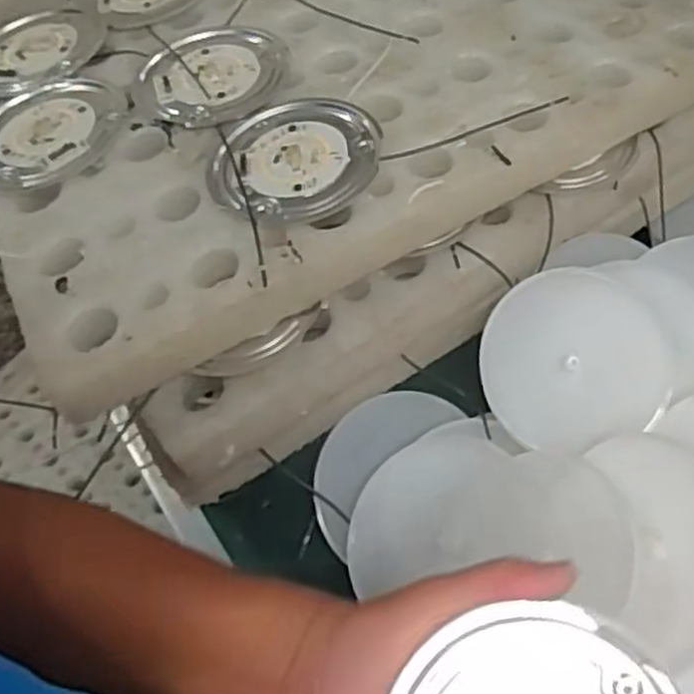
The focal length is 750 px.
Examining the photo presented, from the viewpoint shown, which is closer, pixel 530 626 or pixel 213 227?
pixel 530 626

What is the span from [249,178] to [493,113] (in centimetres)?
15.6

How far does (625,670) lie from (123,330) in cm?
27.9

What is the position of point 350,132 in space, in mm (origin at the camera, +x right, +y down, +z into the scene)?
(3, -135, 450)

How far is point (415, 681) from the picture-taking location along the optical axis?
0.932 ft

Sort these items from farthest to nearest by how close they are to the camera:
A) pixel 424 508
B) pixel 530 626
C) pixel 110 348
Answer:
pixel 424 508
pixel 110 348
pixel 530 626

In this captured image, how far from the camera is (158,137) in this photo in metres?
0.484

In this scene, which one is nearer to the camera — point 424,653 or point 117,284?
point 424,653

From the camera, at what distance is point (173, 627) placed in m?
0.328

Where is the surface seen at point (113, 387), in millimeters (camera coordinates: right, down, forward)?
(-117, 17, 405)

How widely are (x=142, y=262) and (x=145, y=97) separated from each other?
0.143 meters

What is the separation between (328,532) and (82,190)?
25.5 centimetres

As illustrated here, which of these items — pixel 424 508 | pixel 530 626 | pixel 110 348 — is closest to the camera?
pixel 530 626

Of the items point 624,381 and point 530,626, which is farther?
point 624,381

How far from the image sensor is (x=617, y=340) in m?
0.447

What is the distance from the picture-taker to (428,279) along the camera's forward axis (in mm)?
446

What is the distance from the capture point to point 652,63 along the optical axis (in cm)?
45.5

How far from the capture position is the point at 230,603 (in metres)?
0.325

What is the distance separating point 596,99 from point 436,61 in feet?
0.364

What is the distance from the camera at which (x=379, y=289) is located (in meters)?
0.449

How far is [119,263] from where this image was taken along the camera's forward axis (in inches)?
17.11

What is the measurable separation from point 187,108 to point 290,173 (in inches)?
4.01

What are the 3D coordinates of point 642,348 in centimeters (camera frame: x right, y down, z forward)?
(18.2, -0.1, 44.5)
